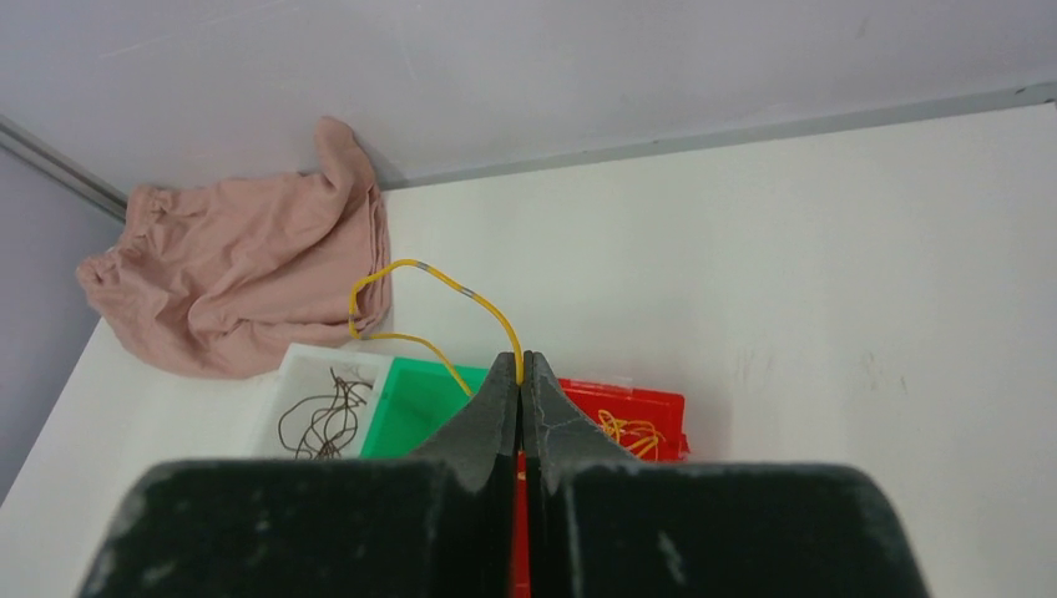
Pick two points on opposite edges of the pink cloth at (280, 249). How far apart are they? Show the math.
Actual span ≈ 39.0 cm
Opposite edges: (103, 317), (383, 211)
Span in the image = sqrt((383 - 103)^2 + (317 - 211)^2) = 299 px
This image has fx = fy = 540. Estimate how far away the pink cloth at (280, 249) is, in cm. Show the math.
Depth = focal length * actual span / span in the image = 540 * 39.0 / 299 = 70.4 cm
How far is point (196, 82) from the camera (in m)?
0.60
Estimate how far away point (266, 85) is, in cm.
58.9
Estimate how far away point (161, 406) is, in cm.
63.3
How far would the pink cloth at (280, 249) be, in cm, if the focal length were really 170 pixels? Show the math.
Depth = focal length * actual span / span in the image = 170 * 39.0 / 299 = 22.2 cm
